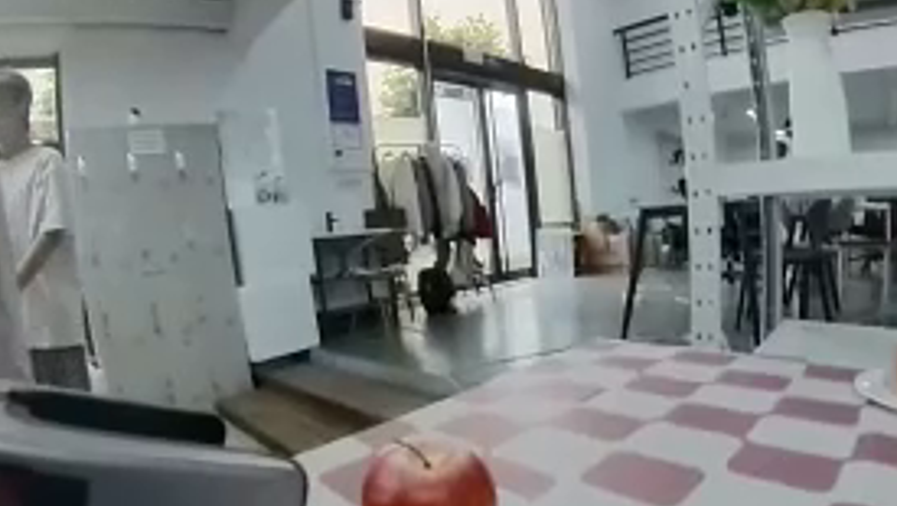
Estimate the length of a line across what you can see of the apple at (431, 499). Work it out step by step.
Actual size ~ 7.5 cm
Opposite edges: (360, 499), (497, 499)
Size in pixels = 497 - 360 = 137 px
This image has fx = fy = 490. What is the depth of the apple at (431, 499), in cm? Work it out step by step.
Distance from the camera = focal length * actual size / size in pixels = 490 * 7.5 / 137 = 26.8 cm
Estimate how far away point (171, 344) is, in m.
2.75
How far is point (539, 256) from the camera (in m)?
5.41
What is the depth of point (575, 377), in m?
0.63
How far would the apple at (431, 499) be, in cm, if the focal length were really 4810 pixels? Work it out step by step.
Distance from the camera = focal length * actual size / size in pixels = 4810 * 7.5 / 137 = 263.3 cm
